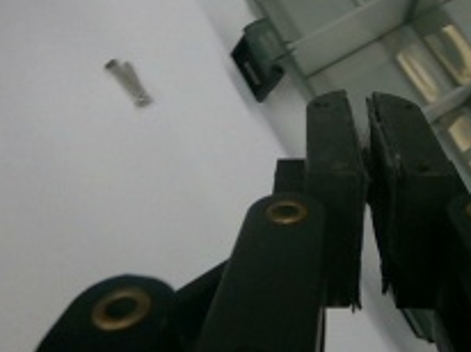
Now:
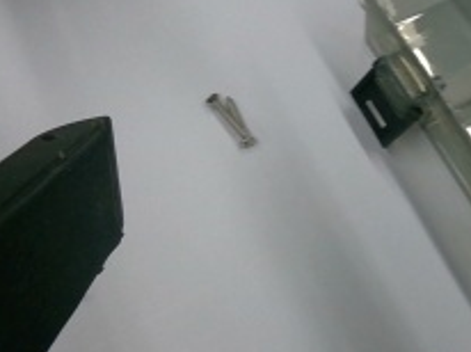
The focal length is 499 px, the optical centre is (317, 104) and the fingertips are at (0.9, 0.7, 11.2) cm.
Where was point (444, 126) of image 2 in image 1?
[298, 84]
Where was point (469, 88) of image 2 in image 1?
[329, 48]
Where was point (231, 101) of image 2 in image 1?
[128, 66]
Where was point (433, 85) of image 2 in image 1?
[286, 49]
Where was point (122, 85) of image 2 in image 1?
[27, 56]
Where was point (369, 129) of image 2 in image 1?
[247, 86]
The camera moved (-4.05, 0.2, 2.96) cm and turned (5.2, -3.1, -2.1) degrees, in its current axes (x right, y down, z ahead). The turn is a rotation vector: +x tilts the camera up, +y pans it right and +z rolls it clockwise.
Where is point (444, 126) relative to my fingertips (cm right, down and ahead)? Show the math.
In image 1: (298, 84)
Lens distortion: small
Corrected for the turn = (298, 84) rotated by (-5.2, 3.1, 2.1) degrees = (325, 129)
Parallax in x = 325 - 444 = -119 px
Pixels from centre = 325 - 317 = 8 px
Depth = (focal length * move right - pixels from centre * move ahead) / parallax = (499 * (-4.05) - 8 * 2.96) / (-119) = (-2020.95 - 23.68) / (-119) = -2044.63 / (-119) = 17.2 cm
Right of the camera = (x - centre x) * depth / focal length = (444 - 317) * 17.2 / 499 = 4.4 cm
Down from the camera = (y - centre y) * depth / focal length = (126 - 104) * 17.2 / 499 = 0.8 cm
From the fingertips = (right, down, depth) - fingertips = (4.4, 0.8, 17.2) - (0.9, 0.7, 11.2) = (3.5, 0.1, 6.0) cm
Between the fingers? no
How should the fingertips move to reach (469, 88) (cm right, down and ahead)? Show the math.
In image 1: (329, 48)
Lens distortion: small
Corrected for the turn = (329, 48) rotated by (-5.2, 3.1, 2.1) degrees = (357, 94)
Parallax in x = 357 - 469 = -112 px
Pixels from centre = 357 - 317 = 40 px
Depth = (focal length * move right - pixels from centre * move ahead) / parallax = (499 * (-4.05) - 40 * 2.96) / (-112) = (-2020.95 - 118.4) / (-112) = -2139.35 / (-112) = 19.1 cm
Right of the camera = (x - centre x) * depth / focal length = (469 - 317) * 19.1 / 499 = 5.8 cm
Down from the camera = (y - centre y) * depth / focal length = (88 - 104) * 19.1 / 499 = -0.6 cm
From the fingertips = (right, down, depth) - fingertips = (5.8, -0.6, 19.1) - (0.9, 0.7, 11.2) = (4.9, -1.3, 7.9) cm
Between the fingers? no
